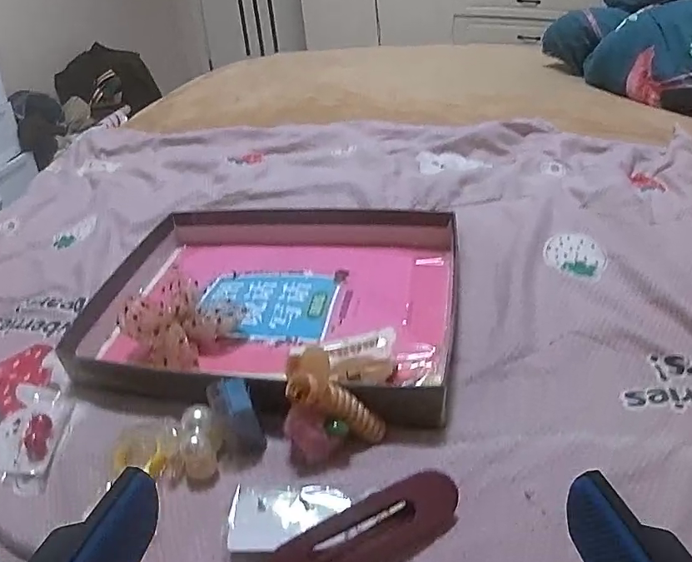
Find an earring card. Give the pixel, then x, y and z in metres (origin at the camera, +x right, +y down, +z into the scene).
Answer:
[283,506], at (-0.036, 0.125, 0.264)

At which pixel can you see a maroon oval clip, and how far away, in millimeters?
[367,531], 238 millimeters

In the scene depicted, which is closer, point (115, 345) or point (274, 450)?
point (274, 450)

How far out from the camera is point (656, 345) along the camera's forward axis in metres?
0.337

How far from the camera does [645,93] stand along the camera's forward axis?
3.203ft

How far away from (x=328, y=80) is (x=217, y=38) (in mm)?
2439

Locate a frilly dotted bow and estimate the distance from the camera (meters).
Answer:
(172, 319), 0.406 meters

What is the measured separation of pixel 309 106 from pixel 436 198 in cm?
56.4

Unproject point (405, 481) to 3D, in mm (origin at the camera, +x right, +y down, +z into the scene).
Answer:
(32, 106, 254)

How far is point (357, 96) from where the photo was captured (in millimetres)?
1055

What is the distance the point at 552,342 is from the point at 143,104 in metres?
2.296

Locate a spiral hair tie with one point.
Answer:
[341, 400]

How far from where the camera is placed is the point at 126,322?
373 mm

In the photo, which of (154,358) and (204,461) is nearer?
(204,461)

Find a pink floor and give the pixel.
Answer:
(445, 285)

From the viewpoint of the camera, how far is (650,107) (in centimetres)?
96.5

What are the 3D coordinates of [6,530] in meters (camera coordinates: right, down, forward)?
(-0.228, 0.157, 0.252)

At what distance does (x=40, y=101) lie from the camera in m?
1.648

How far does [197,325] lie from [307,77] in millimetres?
1056

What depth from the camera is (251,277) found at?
0.475 m

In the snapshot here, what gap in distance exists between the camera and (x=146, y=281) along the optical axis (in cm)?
49.0

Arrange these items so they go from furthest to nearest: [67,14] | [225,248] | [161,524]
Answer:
[67,14]
[225,248]
[161,524]
